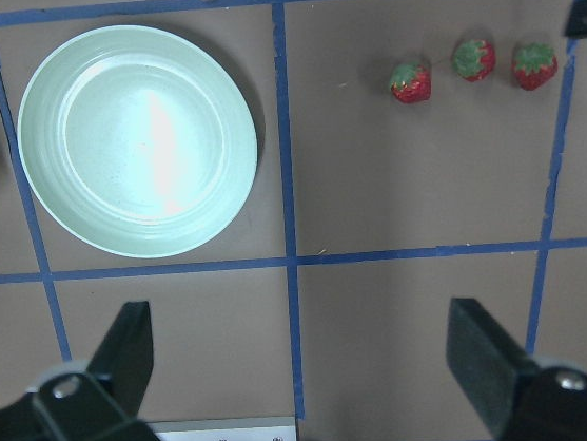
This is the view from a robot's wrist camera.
If someone looks at a mirrored copy of this photo, which side, left or right, should they search for the strawberry at (534, 63)? Left.
Does a rightward nudge carry the strawberry at (534, 63) away from the centre or toward the centre of the image? Away from the centre.
